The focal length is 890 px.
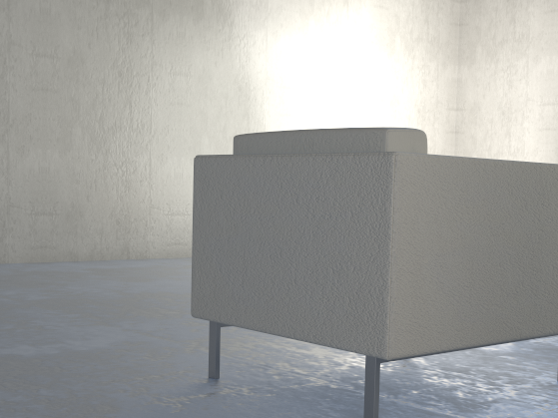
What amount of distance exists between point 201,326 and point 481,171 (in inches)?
60.5

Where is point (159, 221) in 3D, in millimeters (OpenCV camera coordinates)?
(-839, 94, 6303)

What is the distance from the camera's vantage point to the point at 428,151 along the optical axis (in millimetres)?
8078

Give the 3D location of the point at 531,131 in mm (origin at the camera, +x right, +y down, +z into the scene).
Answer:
(2202, -680, 7633)

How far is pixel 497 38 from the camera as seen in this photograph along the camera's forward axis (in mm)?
7929

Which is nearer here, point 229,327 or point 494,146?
point 229,327

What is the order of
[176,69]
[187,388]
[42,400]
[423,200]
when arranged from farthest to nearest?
[176,69]
[187,388]
[42,400]
[423,200]

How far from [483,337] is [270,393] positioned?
549 mm

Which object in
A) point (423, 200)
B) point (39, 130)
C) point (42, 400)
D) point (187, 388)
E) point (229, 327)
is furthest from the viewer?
point (39, 130)

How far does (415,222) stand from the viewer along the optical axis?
187 centimetres

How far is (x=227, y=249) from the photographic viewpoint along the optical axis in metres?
2.28

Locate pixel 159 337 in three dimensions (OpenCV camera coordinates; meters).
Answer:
(-0.40, 0.43, 2.99)

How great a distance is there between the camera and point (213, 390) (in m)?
2.22

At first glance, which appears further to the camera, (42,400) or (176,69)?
(176,69)

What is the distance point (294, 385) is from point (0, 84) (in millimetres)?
3907

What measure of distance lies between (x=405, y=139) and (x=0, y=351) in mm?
1449

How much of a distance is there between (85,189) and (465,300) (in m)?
4.32

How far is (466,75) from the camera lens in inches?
323

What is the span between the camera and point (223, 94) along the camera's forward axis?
21.7ft

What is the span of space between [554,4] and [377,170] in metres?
6.23

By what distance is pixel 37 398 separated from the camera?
211 cm

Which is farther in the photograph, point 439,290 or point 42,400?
point 42,400

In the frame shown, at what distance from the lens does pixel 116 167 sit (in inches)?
239
